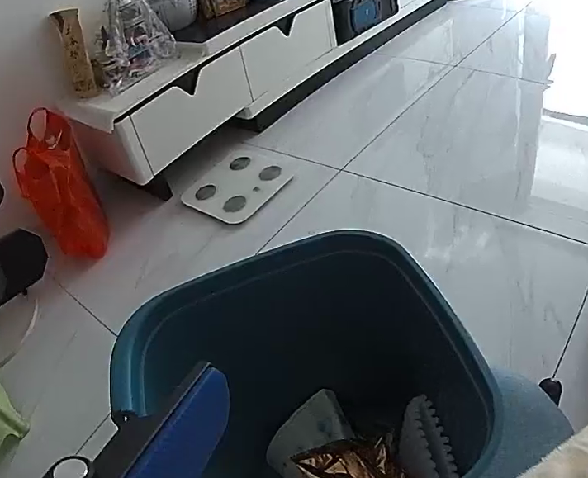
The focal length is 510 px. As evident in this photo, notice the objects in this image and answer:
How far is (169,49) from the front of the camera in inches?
59.33

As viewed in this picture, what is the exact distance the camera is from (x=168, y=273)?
1.341m

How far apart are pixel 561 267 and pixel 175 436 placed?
117.5cm

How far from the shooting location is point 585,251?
1083 mm

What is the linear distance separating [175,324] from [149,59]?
136.6 cm

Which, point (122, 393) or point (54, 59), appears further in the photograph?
point (54, 59)

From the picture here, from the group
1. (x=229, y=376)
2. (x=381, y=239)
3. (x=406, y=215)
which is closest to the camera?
(x=381, y=239)

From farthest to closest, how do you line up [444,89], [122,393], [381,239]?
[444,89] → [381,239] → [122,393]

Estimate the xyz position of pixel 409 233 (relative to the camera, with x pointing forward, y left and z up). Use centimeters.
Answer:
(126.7, -29.3, 1.4)

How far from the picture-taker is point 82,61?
1.399 meters

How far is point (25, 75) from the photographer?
1385 millimetres

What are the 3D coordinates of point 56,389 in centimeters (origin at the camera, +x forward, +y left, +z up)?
(114.2, 61.9, -36.5)

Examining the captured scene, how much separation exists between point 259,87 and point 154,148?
1.497 feet

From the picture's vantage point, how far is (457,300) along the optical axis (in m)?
1.079

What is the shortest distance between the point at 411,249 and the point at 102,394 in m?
0.834

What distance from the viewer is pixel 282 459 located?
36.4 cm

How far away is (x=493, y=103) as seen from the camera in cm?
165.4

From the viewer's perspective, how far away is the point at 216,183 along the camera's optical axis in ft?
5.224

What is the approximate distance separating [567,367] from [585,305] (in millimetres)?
180

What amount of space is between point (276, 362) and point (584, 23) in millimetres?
2527

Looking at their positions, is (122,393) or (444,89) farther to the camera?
(444,89)

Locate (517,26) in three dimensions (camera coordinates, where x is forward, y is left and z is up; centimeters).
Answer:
(213.5, -103.9, 104.9)

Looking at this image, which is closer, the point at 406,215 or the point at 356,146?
the point at 406,215
